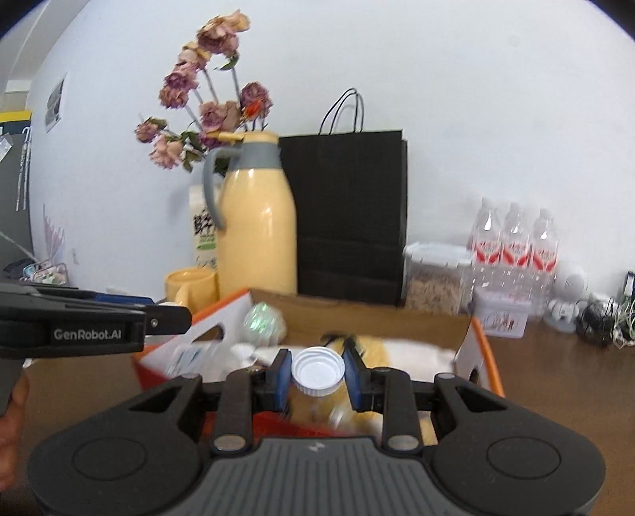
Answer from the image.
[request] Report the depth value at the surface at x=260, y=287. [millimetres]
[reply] 457 millimetres or so.
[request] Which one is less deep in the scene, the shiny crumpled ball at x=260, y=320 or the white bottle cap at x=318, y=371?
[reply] The white bottle cap is nearer.
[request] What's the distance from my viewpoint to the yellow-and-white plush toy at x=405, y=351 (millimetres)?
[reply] Roughly 245 millimetres from the viewpoint.
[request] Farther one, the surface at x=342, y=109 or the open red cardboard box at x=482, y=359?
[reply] The surface at x=342, y=109 is the more distant one.
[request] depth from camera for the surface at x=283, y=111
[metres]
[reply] Maybe 0.602 metres.
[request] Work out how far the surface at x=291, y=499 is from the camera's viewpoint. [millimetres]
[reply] About 40 millimetres.
